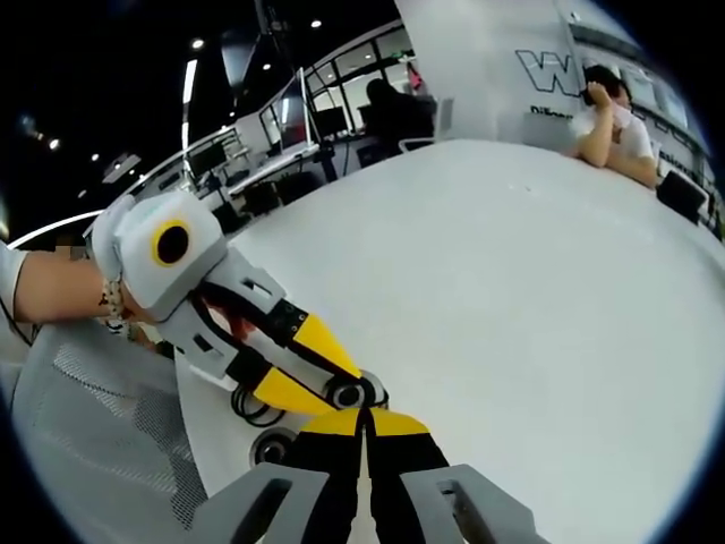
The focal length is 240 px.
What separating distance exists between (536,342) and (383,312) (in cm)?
13.1

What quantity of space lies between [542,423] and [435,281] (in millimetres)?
156

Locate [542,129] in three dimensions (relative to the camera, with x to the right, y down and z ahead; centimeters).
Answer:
(160.5, -144.7, 136.4)

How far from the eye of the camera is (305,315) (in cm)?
14.6

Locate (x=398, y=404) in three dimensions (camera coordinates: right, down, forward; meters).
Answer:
(0.021, 0.074, 0.142)

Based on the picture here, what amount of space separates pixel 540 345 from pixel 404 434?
13.3 cm

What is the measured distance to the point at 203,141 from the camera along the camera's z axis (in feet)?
10.882

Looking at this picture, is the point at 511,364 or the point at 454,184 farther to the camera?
the point at 454,184

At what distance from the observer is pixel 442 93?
1.697m

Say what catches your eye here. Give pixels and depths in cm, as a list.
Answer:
- wheel (352, 392): 13.5 cm

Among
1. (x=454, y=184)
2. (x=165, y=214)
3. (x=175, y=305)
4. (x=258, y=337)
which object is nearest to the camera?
(x=165, y=214)

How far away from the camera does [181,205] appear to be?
0.103 metres

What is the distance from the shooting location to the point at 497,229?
26.3cm

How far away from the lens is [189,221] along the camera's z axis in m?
0.111

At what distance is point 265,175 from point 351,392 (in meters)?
0.575

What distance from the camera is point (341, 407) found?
0.128 meters

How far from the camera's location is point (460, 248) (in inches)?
9.84

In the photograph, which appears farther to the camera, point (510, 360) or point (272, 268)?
point (272, 268)
